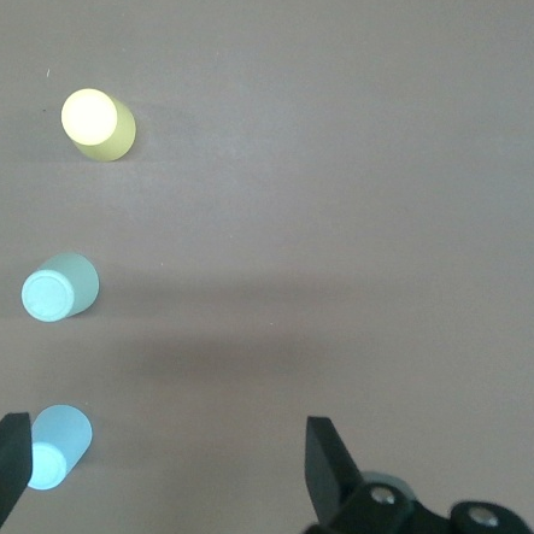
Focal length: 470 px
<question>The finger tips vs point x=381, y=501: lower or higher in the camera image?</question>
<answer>higher</answer>
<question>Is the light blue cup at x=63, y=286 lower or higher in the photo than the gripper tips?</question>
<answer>higher</answer>
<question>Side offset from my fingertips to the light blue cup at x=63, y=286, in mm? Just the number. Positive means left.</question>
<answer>+134</answer>
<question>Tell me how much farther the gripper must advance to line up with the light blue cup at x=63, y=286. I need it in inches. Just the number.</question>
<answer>12.9</answer>
